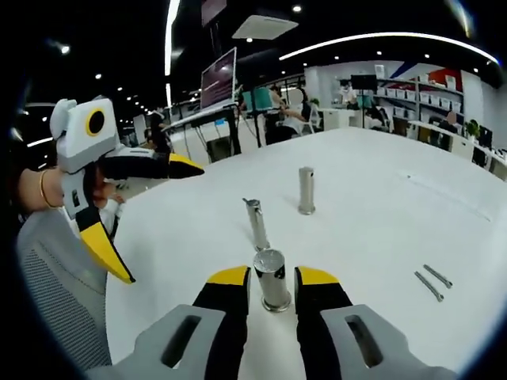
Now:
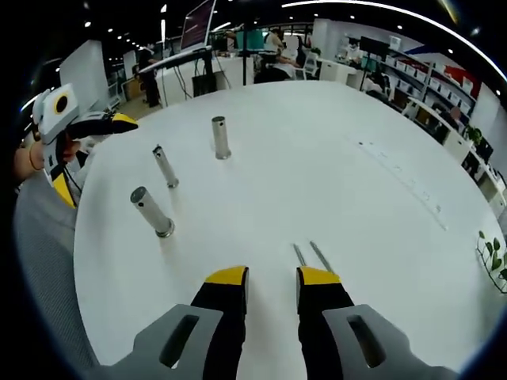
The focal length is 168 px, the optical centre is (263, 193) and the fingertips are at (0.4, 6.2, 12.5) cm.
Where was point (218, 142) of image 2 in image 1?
[304, 195]
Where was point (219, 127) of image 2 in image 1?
[308, 178]
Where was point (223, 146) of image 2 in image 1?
[310, 199]
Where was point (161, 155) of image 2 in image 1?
[258, 210]
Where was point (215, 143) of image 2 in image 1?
[300, 197]
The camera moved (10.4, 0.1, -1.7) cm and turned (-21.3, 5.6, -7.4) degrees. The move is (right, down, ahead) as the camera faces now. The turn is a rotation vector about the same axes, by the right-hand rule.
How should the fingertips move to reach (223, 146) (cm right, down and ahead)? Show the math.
In image 1: (310, 199)
Lens distortion: small
Without the rotation = (310, 199) rotated by (21.3, -5.6, 7.4) degrees = (297, 140)
Disparity in x = 297 − 223 = 74 px
Pixels from centre = 297 − 263 = 34 px
Depth = (focal length × move right − pixels from centre × move ahead) / disparity = (168 × 10.4 − 34 × (-1.7)) / 74 = (1747.2 − (-57.8)) / 74 = 1805 / 74 = 24.4 cm
Right of the camera ≈ -6.1 cm
Down from the camera ≈ -7.2 cm
From the fingertips = (right, down, depth) − fingertips = (-6.1, -7.2, 24.4) − (0.4, 6.2, 12.5) = (-6.5, -13.4, 11.9) cm
Would closing now pinch that exact spot? no
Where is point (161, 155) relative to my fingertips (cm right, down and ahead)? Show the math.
In image 1: (258, 210)
Lens distortion: too large to triangulate
Depth by eye ≈ 17.2 cm
Right of the camera ≈ -12.4 cm
Down from the camera ≈ -4.6 cm
From the fingertips = (right, down, depth) − fingertips = (-12.4, -4.6, 17.2) − (0.4, 6.2, 12.5) = (-12.8, -10.8, 4.7) cm
Would closing now pinch that exact spot? no
